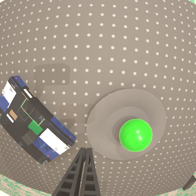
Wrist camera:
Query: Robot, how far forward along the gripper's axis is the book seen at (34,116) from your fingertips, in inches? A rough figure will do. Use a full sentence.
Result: The book seen at (34,116) lies ahead of the gripper tips, along the gripper axis, by 4 inches.
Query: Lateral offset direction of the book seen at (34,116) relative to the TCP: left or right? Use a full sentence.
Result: To reach the book seen at (34,116), the hand has to go left.
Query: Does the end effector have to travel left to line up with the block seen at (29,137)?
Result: Yep.
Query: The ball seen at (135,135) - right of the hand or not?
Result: Yep.
